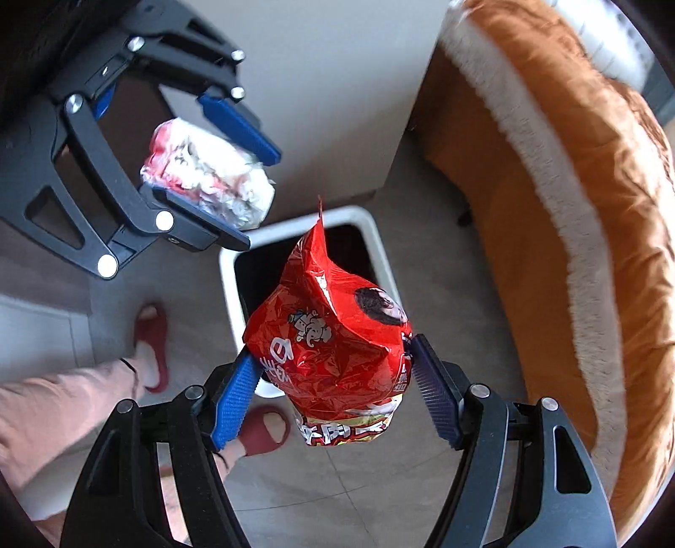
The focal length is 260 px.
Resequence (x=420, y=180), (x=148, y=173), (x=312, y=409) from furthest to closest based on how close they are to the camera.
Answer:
(x=420, y=180)
(x=312, y=409)
(x=148, y=173)

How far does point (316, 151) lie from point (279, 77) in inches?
6.55

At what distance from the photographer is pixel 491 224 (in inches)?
18.37

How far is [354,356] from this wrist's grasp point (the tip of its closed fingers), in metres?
0.042

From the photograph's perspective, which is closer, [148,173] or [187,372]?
[148,173]

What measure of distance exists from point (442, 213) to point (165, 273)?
2.599ft

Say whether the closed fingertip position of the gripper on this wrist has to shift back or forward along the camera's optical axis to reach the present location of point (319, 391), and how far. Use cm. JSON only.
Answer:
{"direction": "back", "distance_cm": 3.7}

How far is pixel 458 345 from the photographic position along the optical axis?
593mm

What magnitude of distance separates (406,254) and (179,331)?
2.036ft

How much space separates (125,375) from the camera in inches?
14.99

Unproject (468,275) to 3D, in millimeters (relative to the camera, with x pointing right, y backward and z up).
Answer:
(358, -638, 5)

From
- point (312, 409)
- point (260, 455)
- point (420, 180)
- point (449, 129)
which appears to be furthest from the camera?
point (420, 180)

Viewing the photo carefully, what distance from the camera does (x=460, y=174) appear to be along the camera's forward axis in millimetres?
502

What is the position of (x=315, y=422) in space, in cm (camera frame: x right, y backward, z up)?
(-1.0, -10.9, -6.9)

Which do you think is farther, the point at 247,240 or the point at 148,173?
the point at 247,240

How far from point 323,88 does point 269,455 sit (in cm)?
73.3

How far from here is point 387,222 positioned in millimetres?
660

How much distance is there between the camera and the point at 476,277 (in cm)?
63.8

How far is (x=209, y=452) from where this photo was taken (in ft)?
0.170

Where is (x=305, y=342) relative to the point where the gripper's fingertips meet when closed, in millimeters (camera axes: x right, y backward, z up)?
(-12, 38, 13)

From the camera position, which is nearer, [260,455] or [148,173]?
[148,173]

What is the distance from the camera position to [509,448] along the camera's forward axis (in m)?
0.510

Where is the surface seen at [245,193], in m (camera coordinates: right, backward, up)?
(-0.039, -0.102, 0.036)

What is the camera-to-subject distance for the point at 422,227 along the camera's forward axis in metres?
0.663

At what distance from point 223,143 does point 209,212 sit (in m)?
0.032

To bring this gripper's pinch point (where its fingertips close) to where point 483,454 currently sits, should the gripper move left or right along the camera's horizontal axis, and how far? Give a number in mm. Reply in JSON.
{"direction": "right", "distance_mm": 34}

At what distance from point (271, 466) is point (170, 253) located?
2.051 feet
